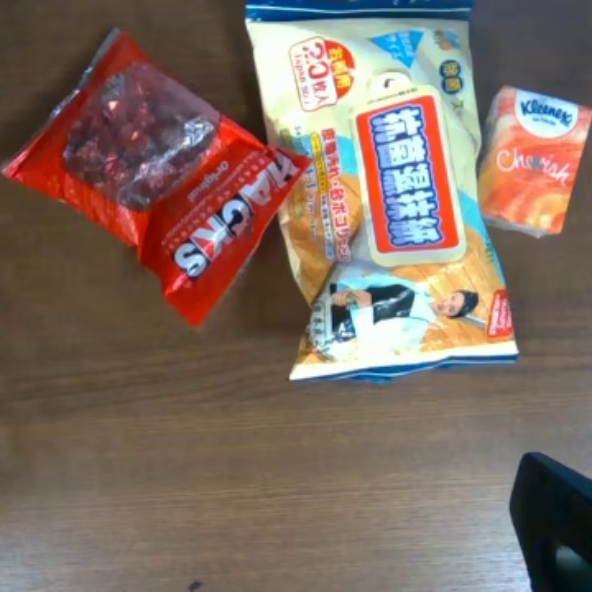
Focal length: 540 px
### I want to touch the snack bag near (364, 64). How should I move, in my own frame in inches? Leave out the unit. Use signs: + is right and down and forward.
(2.4, -2.3, 10.0)

